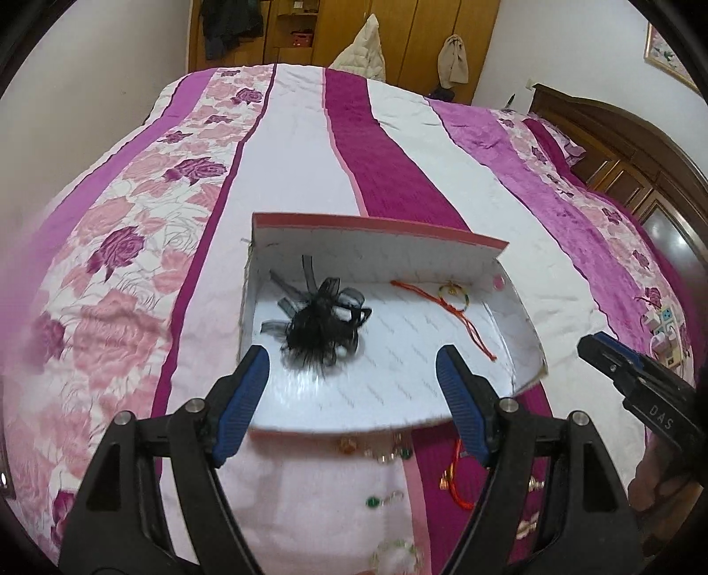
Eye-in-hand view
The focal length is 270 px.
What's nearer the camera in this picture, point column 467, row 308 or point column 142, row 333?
point column 142, row 333
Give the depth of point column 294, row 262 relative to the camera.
~25.7 cm
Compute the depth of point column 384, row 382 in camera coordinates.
~22.3 cm
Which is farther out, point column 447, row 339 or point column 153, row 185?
point column 153, row 185
